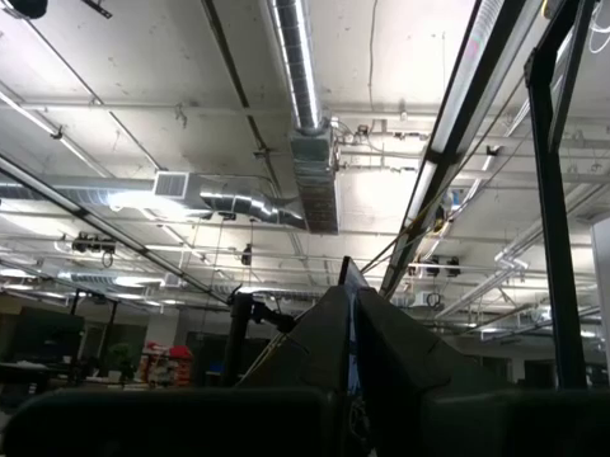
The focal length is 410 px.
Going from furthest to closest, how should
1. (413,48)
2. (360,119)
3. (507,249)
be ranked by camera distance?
(507,249) → (360,119) → (413,48)

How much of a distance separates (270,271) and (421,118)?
3.02 m

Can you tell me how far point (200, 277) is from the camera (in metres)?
5.25

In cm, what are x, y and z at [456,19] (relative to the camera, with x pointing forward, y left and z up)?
(212.5, -79.4, 109.3)

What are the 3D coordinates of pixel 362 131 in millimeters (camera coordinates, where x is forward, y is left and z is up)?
(2985, -421, 705)

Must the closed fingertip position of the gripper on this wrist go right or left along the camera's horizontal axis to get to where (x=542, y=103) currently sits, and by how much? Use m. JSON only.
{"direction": "right", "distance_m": 0.528}

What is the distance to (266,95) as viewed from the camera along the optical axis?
2.85 meters

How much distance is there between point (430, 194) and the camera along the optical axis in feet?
8.94

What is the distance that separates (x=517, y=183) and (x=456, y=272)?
1.83 m

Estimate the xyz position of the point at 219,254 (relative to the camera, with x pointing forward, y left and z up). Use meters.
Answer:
(5.122, 1.059, -0.323)

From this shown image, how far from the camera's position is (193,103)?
9.748 feet

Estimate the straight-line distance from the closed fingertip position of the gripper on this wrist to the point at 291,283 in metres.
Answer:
5.31

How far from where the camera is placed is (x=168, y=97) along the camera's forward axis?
292.5cm

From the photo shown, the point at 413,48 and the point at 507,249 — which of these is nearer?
the point at 413,48

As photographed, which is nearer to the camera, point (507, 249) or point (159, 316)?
point (507, 249)

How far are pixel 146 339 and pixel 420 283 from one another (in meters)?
3.31

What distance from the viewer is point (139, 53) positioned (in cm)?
259.3

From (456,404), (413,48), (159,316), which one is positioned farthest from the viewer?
(159,316)

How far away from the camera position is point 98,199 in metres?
3.68

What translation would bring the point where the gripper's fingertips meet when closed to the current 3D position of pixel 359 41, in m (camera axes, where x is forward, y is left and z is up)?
(2.212, -0.293, 1.080)

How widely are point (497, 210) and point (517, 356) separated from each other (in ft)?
6.60

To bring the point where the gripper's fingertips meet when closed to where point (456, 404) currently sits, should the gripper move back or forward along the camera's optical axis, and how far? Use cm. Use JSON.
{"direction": "back", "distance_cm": 6.1}

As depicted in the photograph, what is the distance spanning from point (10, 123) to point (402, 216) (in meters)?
3.44

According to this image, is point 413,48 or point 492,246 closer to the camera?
point 413,48

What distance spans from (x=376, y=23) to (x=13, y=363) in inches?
147.81

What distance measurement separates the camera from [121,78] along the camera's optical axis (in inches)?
109.93

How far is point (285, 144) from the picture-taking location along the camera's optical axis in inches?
131.21
